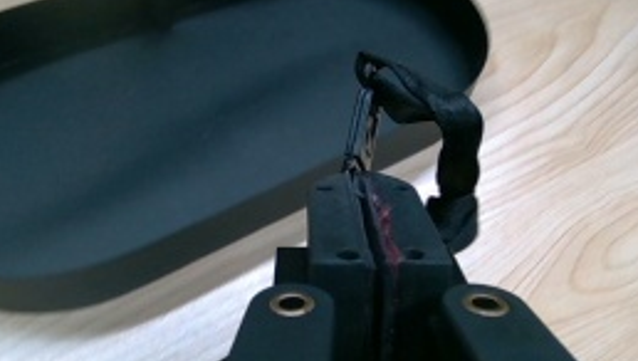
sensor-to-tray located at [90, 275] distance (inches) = 7.2
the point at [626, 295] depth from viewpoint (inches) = 9.0
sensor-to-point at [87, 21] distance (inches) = 10.8
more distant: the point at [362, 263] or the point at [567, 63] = point at [567, 63]
